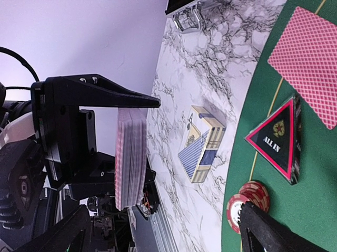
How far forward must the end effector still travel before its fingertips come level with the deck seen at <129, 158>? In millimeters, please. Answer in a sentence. For the fingertips to be even with the deck seen at <129, 158>, the arm must advance 20 mm.
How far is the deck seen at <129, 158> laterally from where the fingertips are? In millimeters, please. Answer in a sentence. The sideways correction needed to align the end effector with the deck seen at <129, 158> is 21 mm to the left.
